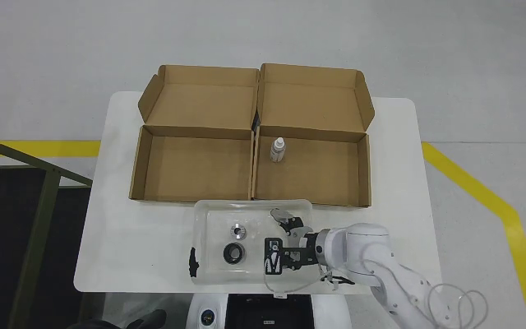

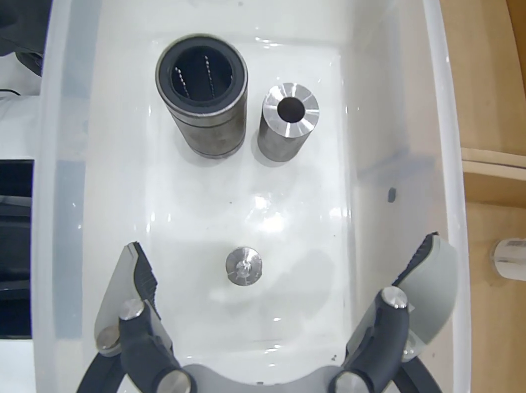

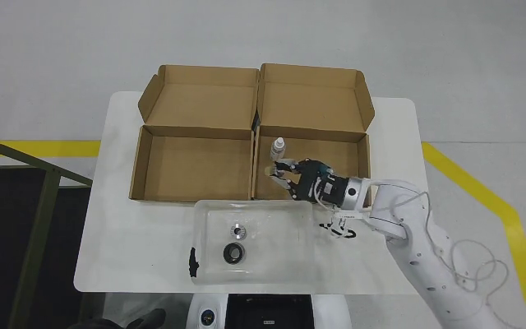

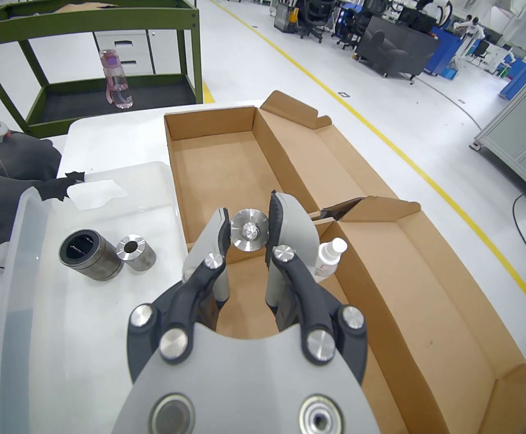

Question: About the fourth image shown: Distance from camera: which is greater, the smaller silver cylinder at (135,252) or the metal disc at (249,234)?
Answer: The more distant is the smaller silver cylinder.

